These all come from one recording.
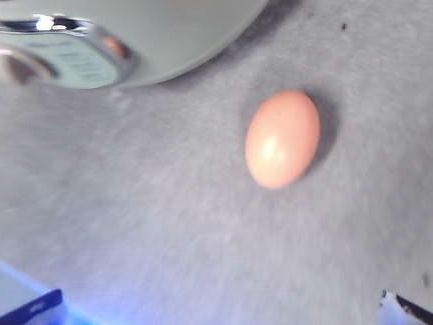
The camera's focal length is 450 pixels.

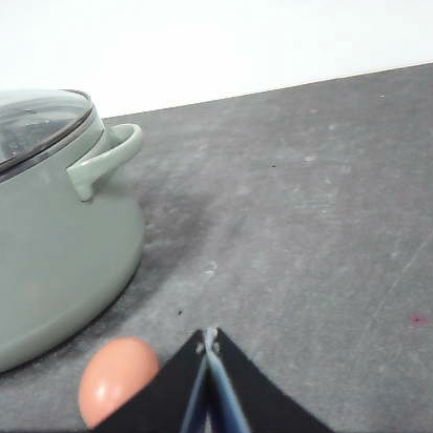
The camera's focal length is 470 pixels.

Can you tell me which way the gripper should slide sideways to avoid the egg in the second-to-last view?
left
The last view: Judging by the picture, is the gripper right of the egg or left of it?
right
